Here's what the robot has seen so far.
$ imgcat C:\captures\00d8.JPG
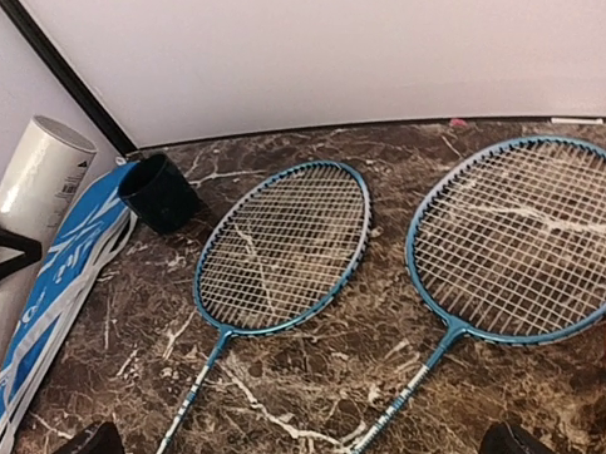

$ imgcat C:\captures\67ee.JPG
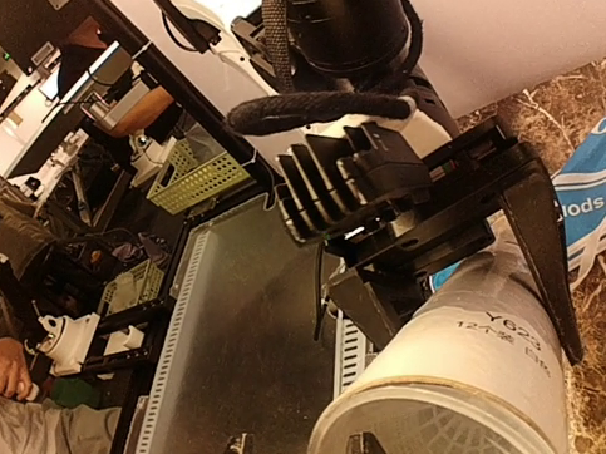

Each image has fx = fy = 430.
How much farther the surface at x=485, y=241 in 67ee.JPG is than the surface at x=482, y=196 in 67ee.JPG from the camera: 32 millimetres.
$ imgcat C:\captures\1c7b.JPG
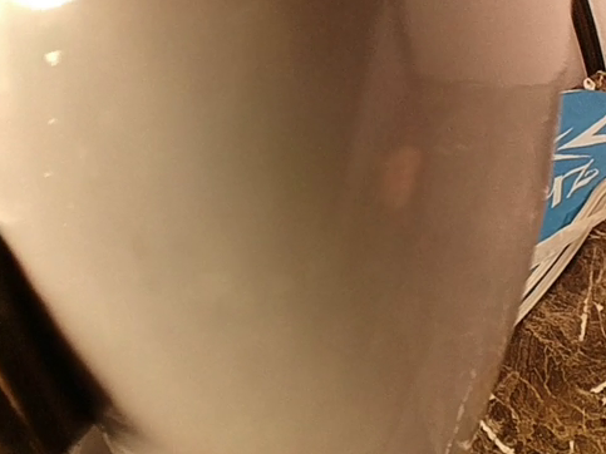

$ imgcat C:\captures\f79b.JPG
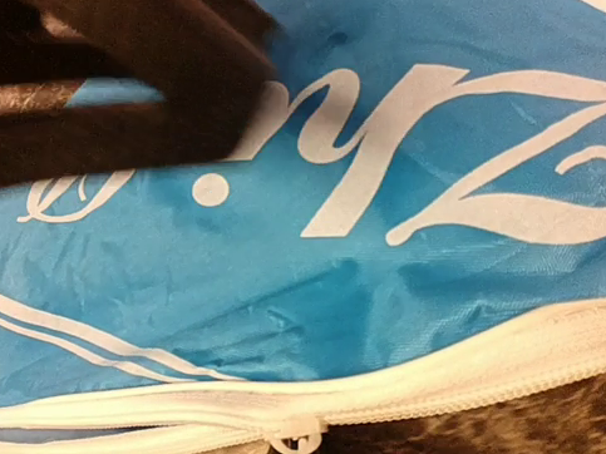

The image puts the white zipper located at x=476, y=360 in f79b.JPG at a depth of 75 millimetres.
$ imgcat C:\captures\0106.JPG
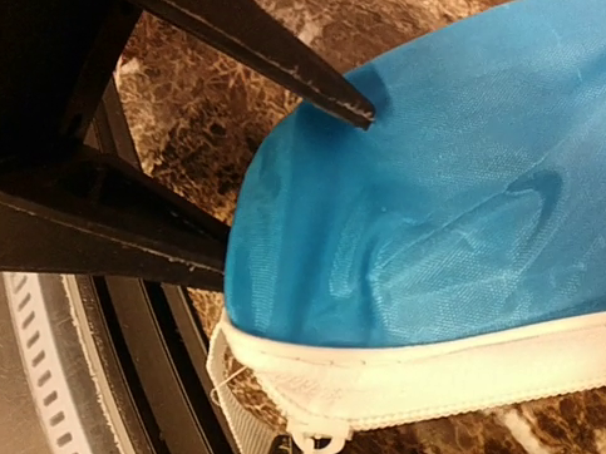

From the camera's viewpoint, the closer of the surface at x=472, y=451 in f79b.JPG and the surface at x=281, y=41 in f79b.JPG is the surface at x=472, y=451 in f79b.JPG.
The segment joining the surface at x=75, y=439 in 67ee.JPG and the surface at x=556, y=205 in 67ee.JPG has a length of 1027 millimetres.
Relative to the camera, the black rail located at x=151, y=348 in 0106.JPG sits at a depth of 153 millimetres.
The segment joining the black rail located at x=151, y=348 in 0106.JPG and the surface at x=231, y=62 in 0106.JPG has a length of 113 millimetres.
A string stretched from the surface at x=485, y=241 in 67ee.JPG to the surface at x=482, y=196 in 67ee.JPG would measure 40 millimetres.
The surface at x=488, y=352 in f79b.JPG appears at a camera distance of 75 millimetres.
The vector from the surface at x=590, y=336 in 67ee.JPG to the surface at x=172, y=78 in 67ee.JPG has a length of 684 millimetres.
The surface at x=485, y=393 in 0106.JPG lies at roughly 77 millimetres from the camera.
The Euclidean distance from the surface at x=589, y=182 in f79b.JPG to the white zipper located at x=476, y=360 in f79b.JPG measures 44 millimetres.
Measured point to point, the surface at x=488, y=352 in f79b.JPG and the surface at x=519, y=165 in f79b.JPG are 40 millimetres apart.
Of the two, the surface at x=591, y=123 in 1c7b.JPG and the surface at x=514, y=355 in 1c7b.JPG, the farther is the surface at x=591, y=123 in 1c7b.JPG.
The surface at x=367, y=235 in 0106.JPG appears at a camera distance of 97 millimetres.
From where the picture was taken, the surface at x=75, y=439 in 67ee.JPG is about 804 millimetres away.
